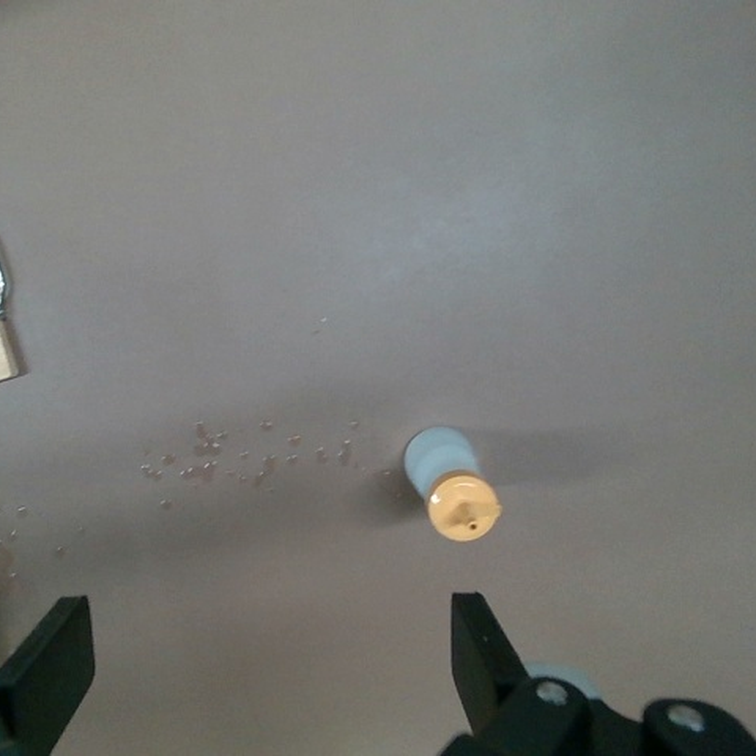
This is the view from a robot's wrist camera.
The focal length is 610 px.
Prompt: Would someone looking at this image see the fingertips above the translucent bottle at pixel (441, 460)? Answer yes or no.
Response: no

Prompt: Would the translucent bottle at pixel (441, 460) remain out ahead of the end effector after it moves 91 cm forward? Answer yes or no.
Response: no

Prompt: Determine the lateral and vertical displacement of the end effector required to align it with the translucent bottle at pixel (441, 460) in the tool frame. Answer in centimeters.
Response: 12.7 to the right, then 5.4 down

